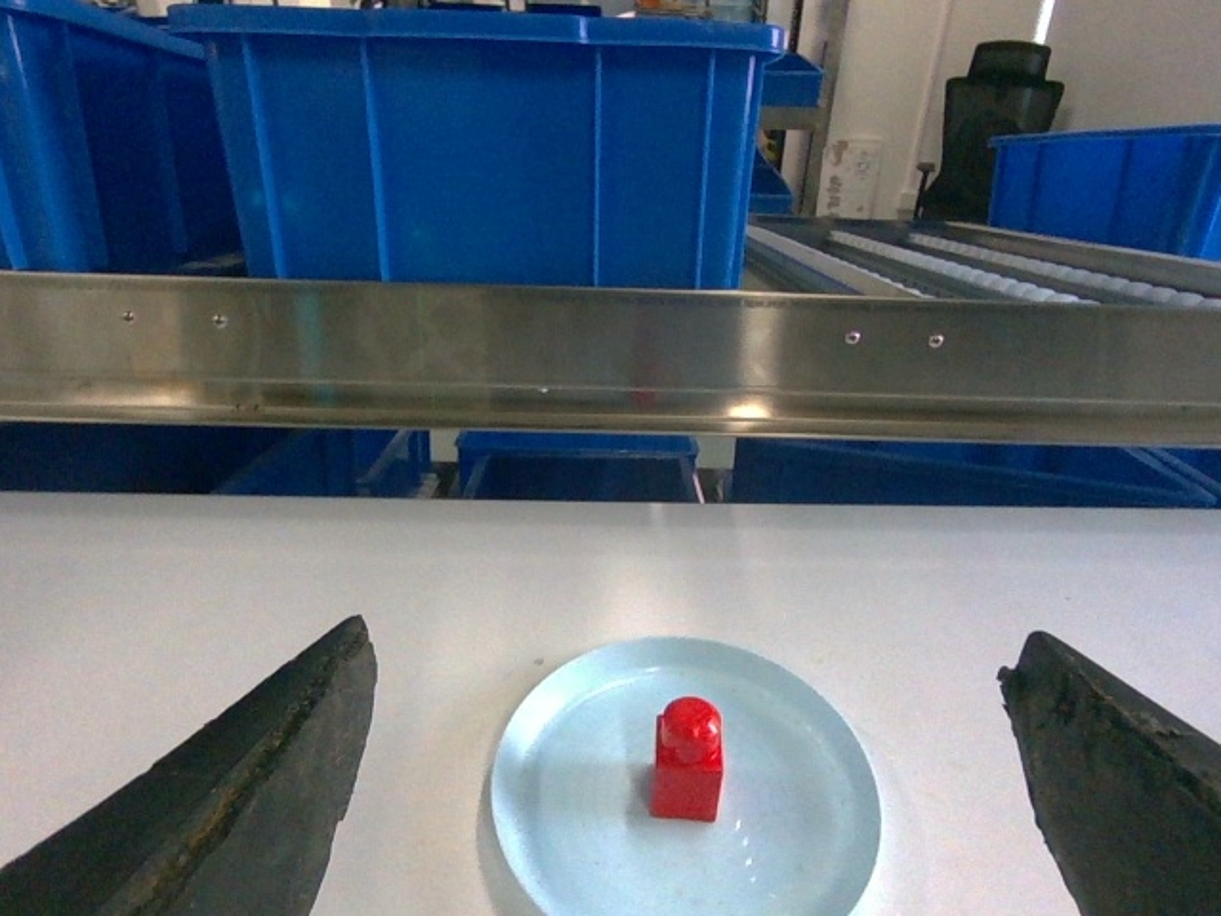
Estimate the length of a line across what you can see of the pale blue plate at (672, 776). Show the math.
Physical span: about 18.4 cm
Edges: (491, 776), (872, 776)
Span in the image = 872 - 491 = 381 px
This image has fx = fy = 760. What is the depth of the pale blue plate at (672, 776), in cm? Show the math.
Distance = focal length * physical span / span in the image = 760 * 18.4 / 381 = 36.7 cm
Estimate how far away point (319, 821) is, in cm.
8.4
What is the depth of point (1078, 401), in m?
0.534
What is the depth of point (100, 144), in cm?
50.1
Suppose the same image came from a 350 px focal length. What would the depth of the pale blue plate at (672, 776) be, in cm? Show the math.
Distance = focal length * physical span / span in the image = 350 * 18.4 / 381 = 16.9 cm
